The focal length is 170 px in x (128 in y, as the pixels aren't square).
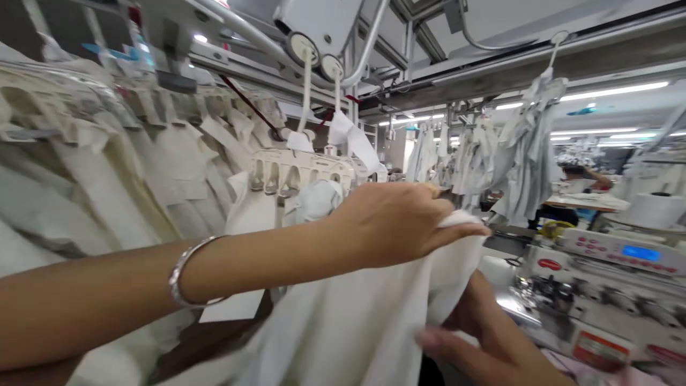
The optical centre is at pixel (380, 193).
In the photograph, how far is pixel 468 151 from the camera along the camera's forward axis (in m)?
2.023

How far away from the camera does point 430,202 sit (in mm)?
119

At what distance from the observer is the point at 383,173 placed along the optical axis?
0.391 metres

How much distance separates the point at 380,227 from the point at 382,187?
39 millimetres

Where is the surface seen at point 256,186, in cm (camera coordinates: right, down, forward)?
(-31.2, -2.3, 43.2)

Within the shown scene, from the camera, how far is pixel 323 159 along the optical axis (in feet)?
1.103

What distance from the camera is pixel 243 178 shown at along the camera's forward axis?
1.296ft

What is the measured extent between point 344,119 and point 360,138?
2.42 inches

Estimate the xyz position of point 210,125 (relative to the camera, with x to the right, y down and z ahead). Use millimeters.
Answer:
(-504, -268, 505)

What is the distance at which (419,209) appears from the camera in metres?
0.117

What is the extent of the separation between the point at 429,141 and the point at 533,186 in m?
1.058

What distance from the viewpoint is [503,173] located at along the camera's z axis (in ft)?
4.379

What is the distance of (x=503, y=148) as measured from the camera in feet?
3.776

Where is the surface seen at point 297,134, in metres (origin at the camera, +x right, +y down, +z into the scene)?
(-0.162, -0.154, 0.338)

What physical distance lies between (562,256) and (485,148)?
1.588 meters

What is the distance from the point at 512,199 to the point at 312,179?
1.436 metres

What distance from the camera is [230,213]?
441mm
